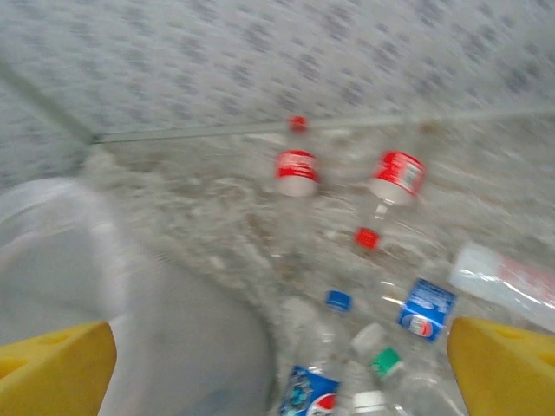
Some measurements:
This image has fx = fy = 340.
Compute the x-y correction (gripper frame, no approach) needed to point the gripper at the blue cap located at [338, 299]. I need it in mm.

The in-plane displacement from the gripper axis to the blue cap located at [338, 299] amounts to 72 mm right and 201 mm down.

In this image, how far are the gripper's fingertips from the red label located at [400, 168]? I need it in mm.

My estimate: 382 mm.

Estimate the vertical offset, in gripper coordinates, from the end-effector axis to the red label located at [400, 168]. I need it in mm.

The TCP, moving up or down in gripper coordinates to center on the red label located at [400, 168], needs to go 66 mm down.

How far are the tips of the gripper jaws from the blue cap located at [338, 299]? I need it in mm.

The blue cap located at [338, 299] is 330 mm away.

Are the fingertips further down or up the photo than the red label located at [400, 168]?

In the photo, the fingertips appear further down.

